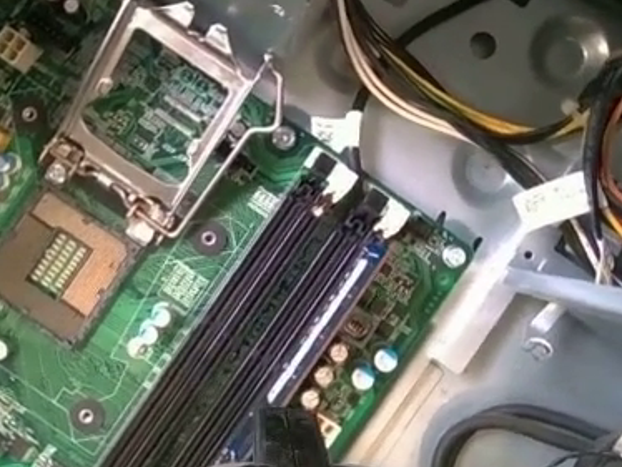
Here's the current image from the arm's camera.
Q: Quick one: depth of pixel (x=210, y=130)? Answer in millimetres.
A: 207 mm
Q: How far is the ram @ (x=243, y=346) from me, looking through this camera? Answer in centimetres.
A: 22.3 cm
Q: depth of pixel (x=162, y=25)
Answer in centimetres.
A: 19.8 cm
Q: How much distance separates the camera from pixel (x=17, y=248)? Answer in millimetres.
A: 215 mm
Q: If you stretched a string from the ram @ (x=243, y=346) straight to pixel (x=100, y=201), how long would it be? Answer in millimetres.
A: 70 mm
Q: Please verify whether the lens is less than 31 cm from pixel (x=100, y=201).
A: yes
